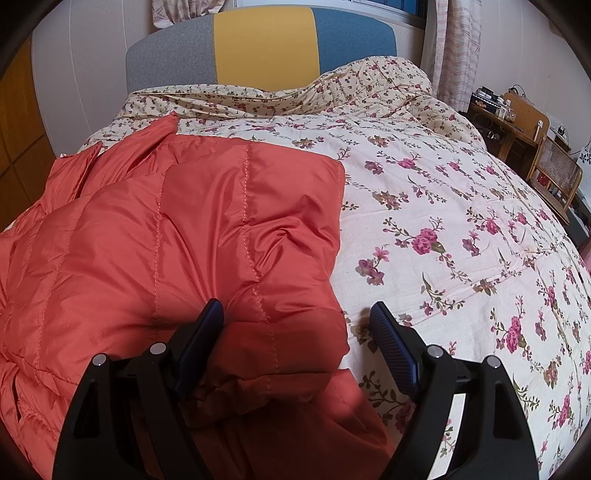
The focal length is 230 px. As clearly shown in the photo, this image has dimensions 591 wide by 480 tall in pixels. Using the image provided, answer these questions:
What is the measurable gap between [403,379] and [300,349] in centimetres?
4.4

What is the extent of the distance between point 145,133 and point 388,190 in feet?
0.873

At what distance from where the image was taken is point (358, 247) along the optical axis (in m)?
0.153

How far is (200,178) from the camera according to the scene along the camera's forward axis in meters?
0.131

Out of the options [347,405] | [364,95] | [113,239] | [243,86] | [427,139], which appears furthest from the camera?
[364,95]

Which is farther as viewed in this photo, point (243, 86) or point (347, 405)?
point (243, 86)

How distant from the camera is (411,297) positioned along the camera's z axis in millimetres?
127

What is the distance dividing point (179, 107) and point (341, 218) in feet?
2.633

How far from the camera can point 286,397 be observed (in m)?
0.074

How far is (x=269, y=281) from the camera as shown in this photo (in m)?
0.110

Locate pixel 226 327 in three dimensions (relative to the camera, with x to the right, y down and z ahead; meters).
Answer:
(-0.033, 0.038, 0.101)

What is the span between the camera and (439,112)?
57.2 centimetres

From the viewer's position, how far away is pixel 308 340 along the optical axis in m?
0.091

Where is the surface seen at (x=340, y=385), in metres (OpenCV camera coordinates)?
(0.020, 0.060, 0.085)

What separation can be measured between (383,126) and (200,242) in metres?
0.519

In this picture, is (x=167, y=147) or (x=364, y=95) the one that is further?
(x=364, y=95)

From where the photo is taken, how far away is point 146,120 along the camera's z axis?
61.0 centimetres

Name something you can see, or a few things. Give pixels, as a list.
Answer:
- desk [510, 122]
- headboard [259, 48]
